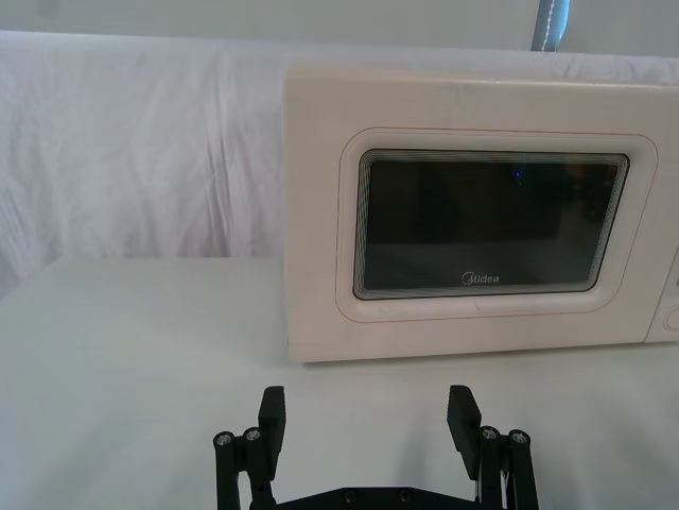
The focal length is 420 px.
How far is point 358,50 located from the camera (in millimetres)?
620

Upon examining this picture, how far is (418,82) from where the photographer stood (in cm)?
28.5

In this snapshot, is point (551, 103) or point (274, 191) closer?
point (551, 103)

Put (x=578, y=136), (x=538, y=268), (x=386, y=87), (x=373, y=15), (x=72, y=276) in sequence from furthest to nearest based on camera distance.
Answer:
(x=373, y=15)
(x=72, y=276)
(x=538, y=268)
(x=578, y=136)
(x=386, y=87)

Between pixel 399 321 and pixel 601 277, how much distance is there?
192 mm

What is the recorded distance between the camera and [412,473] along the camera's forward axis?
0.929 feet

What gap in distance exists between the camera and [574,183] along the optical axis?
0.343 metres

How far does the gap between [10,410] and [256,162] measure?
438 millimetres

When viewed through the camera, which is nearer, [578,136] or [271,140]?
[578,136]

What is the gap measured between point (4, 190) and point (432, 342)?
2.176 ft

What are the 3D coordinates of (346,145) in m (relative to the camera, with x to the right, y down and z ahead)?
(0.003, -0.078, 0.295)

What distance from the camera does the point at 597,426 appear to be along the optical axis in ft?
1.060

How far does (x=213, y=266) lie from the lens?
1.965ft

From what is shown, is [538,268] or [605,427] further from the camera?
[538,268]

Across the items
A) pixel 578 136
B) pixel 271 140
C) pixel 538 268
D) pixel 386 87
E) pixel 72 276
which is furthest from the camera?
pixel 271 140

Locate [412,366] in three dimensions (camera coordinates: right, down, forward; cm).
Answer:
(6.4, 10.2, 38.8)

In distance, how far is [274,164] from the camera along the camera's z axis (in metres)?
0.658

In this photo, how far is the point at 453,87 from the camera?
291 millimetres

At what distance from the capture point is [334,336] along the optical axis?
0.359 meters

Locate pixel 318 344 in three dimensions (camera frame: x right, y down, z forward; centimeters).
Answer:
(-2.0, 7.6, 36.0)

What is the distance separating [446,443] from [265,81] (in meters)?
0.535

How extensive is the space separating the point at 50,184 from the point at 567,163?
0.689 meters

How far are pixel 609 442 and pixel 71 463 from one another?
385 mm
